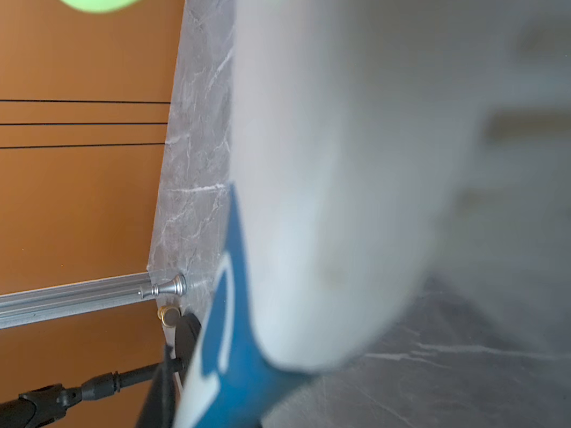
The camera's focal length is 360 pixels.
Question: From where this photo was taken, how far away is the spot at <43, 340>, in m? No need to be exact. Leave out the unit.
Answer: 0.62

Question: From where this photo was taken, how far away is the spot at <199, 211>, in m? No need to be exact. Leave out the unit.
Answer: 0.46

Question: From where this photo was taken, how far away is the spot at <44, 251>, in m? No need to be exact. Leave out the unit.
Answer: 0.59

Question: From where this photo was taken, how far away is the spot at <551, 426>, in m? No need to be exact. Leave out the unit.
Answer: 0.17

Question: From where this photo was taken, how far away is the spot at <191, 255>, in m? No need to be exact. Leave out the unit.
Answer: 0.50

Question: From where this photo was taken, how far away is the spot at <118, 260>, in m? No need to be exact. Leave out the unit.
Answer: 0.70

